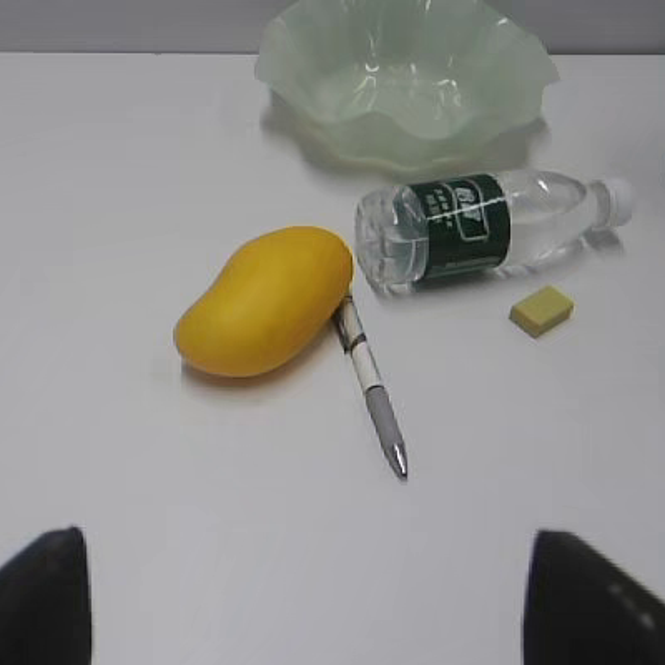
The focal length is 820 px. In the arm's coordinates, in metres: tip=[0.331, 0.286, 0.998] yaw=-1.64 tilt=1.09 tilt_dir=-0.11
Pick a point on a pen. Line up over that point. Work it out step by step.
Pen: pixel (373, 388)
Where the gripper would land: below the image
Gap right in the image: about 0.059 m
Gap up in the image: about 0.230 m
Image right, in the arm's axes = (cos(yaw), sin(yaw)) = (cos(-1.64), sin(-1.64)) = (-0.069, -0.998)
Image up, in the arm's axes = (-sin(yaw), cos(yaw)) = (0.998, -0.069)
Move = gap right * image right + gap up * image up = 0.059 * (-0.069, -0.998) + 0.230 * (0.998, -0.069) = (0.225, -0.075) m
Target = tip + move = (0.331, 0.286) + (0.225, -0.075) = (0.556, 0.211) m
Length of the move = sqrt(0.225^2 + (-0.075)^2) = 0.237 m
Lined up before moving (within 0.02 m)? 0.237 >= 0.02, so no
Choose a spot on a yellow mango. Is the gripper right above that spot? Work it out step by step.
Yellow mango: pixel (265, 300)
Where the gripper would land: below the image
Gap right in the image: about -0.003 m
Gap up in the image: about 0.253 m
Image right, in the arm's axes = (cos(yaw), sin(yaw)) = (cos(-1.64), sin(-1.64)) = (-0.069, -0.998)
Image up, in the arm's axes = (-sin(yaw), cos(yaw)) = (0.998, -0.069)
Move = gap right * image right + gap up * image up = -0.003 * (-0.069, -0.998) + 0.253 * (0.998, -0.069) = (0.253, -0.014) m
Target = tip + move = (0.331, 0.286) + (0.253, -0.014) = (0.584, 0.272) m
Length of the move = sqrt(0.253^2 + (-0.014)^2) = 0.253 m
Lined up (within 0.02 m)? 0.253 >= 0.02, so no
